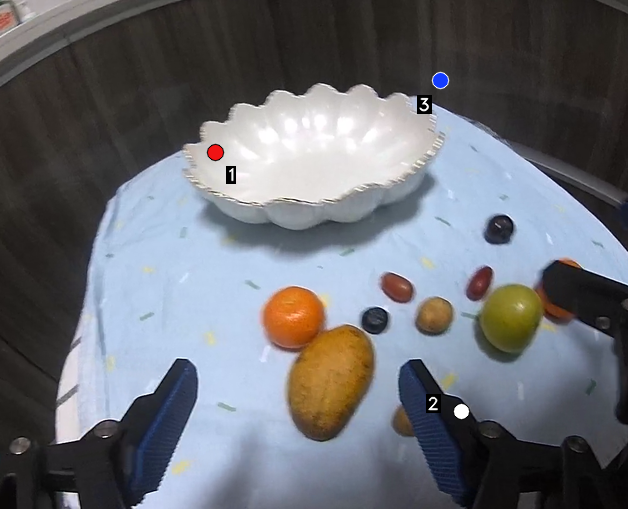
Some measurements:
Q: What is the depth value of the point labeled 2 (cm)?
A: That's 7.7 cm.
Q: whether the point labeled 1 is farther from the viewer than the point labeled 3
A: No
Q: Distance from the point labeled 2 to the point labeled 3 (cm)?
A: 59.3 cm or so.
